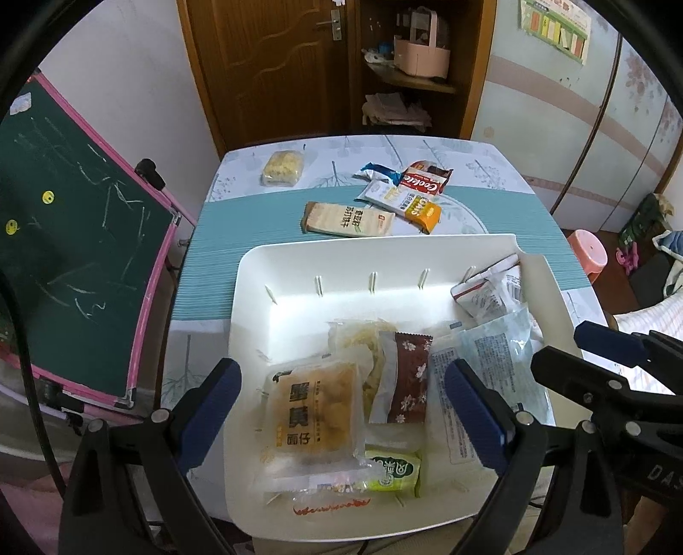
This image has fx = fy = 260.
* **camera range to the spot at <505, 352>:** 7.3 in.
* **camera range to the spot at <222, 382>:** 3.5 in.
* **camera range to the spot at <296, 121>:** 52.5 in.
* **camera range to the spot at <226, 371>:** 3.7 in.
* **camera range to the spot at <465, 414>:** 3.2 in.
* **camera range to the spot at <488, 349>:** 7.8 in.
